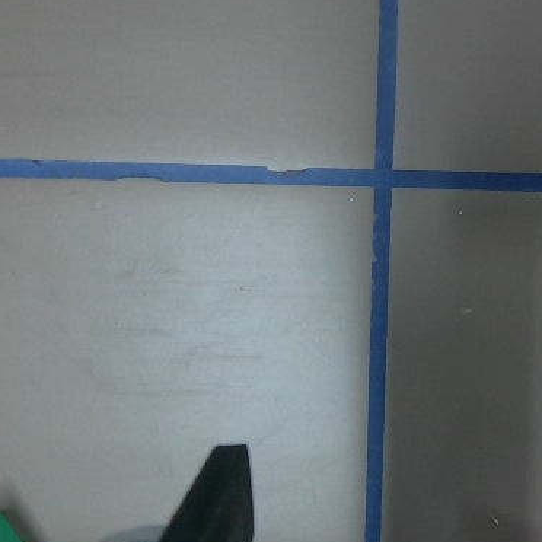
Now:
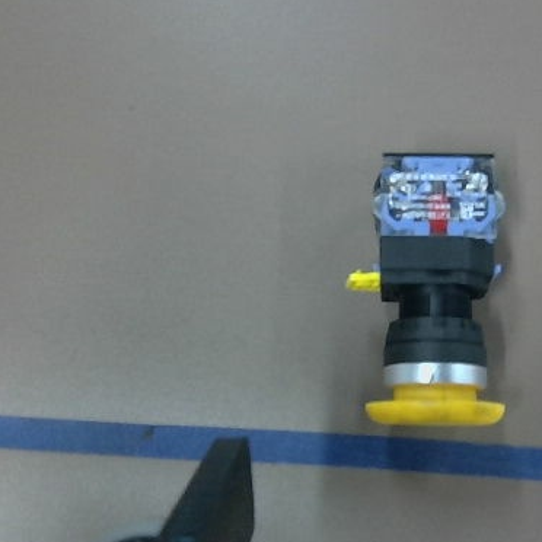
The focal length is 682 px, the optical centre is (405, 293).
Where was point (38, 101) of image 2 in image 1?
out of view
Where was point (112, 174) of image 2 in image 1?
[539, 19]
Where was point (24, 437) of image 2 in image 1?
[496, 183]
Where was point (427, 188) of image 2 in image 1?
out of view
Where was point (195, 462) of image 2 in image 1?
out of view
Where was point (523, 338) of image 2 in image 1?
out of view
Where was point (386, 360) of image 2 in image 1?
out of view
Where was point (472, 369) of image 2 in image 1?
out of view
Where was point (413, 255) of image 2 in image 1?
out of view
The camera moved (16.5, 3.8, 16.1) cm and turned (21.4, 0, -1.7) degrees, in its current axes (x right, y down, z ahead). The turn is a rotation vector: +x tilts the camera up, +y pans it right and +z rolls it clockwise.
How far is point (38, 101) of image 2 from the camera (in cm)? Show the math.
In image 1: out of view, so can't triangulate
Depth: about 22.2 cm
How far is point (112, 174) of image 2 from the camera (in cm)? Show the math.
In image 1: (539, 19)
Lens distortion: small
Without the rotation = (539, 19) rotated by (-21.4, 0, 1.7) degrees = (533, 291)
Parallax in x = 533 - 112 = 421 px
Pixels from centre = 533 - 405 = 128 px
Depth = (focal length * move right - pixels from centre * move ahead) / parallax = (682 * 16.5 - 128 * 16.1) / 421 = (11253 - 2060.8) / 421 = 9192.2 / 421 = 21.8 cm
